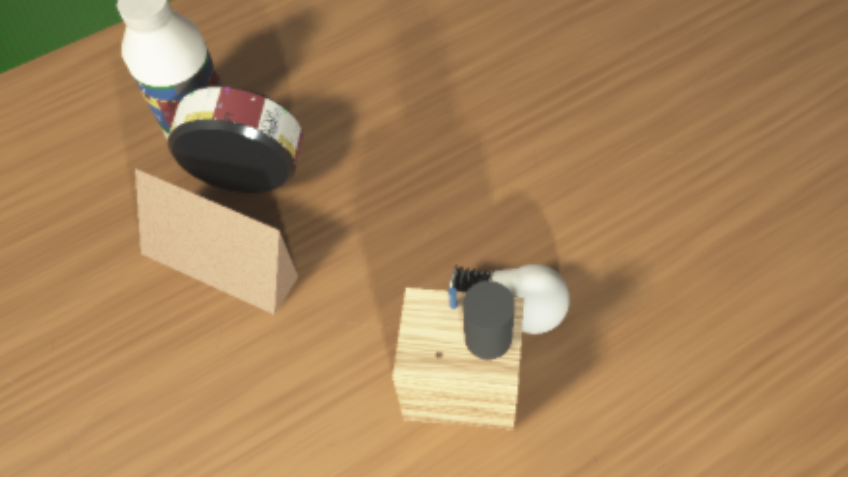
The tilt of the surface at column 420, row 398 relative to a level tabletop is 90 degrees.
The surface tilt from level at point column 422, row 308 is 0 degrees.
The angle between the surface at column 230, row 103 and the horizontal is 8 degrees.
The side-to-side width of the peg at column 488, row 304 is 27 mm.
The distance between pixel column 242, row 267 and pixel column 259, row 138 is 84 mm.
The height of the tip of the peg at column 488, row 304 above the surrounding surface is 44 mm.
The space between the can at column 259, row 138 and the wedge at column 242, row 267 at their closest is 26 mm.
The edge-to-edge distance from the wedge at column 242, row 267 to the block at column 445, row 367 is 92 mm.
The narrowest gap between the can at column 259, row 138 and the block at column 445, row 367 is 137 mm.
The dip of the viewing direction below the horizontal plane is 61 degrees.
